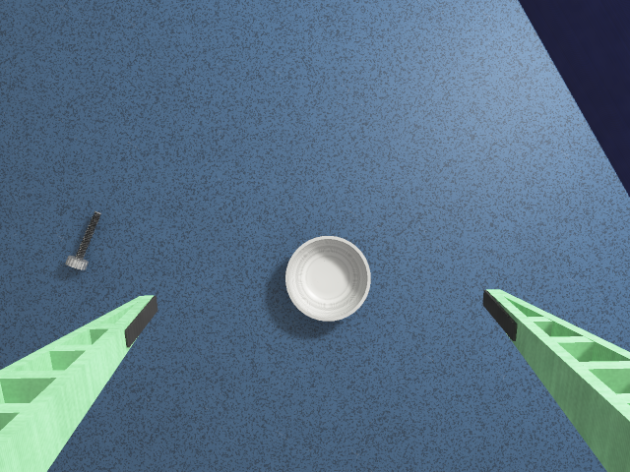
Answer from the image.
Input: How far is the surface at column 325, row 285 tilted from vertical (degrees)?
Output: 90
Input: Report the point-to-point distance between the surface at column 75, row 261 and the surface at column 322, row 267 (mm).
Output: 238
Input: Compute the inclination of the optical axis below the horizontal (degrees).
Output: 87
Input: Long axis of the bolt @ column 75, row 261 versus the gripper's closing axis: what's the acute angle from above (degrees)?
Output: 67
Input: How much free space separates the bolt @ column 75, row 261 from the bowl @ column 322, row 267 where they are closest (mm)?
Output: 192
